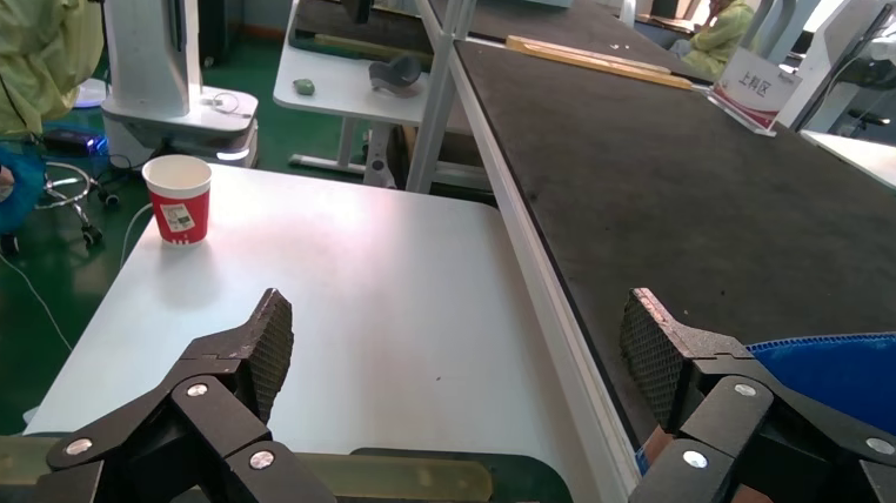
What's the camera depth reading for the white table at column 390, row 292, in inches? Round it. approx. 29in
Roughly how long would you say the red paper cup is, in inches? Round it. approx. 5in
